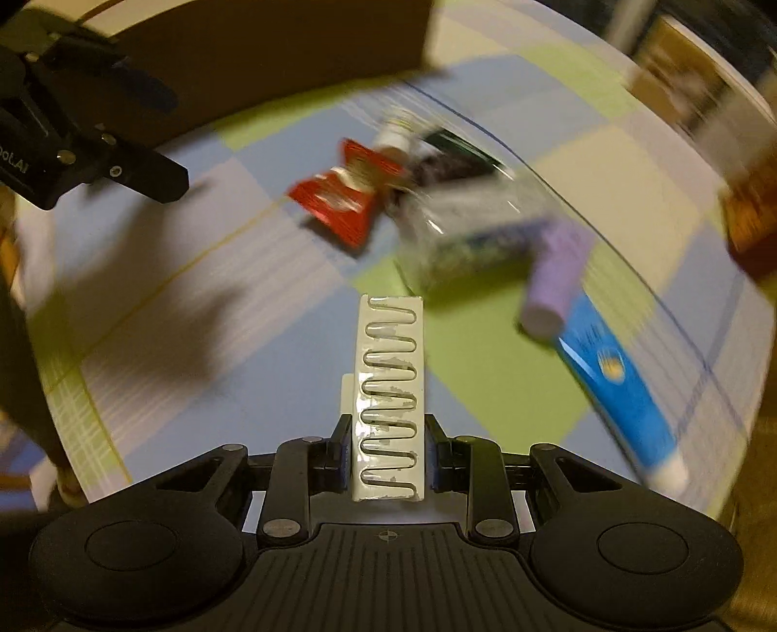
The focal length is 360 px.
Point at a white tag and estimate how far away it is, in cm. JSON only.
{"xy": [388, 389], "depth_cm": 12.7}
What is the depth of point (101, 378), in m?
0.17
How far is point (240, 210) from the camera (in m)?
0.21
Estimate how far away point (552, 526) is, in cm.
5.3
